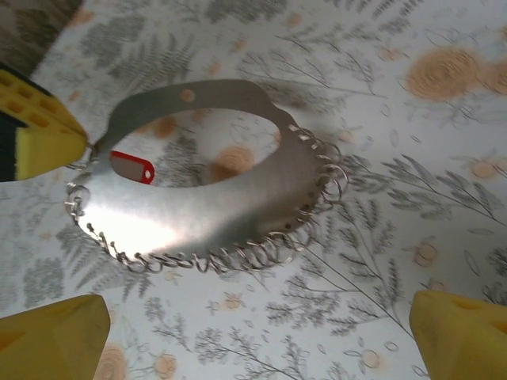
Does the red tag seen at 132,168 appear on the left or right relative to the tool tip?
The answer is left.
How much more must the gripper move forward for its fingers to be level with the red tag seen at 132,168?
Roughly 0.136 meters.
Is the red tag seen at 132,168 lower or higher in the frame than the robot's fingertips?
The red tag seen at 132,168 is higher in the frame.
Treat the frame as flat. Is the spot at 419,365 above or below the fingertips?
The spot at 419,365 appears below the fingertips in the frame.
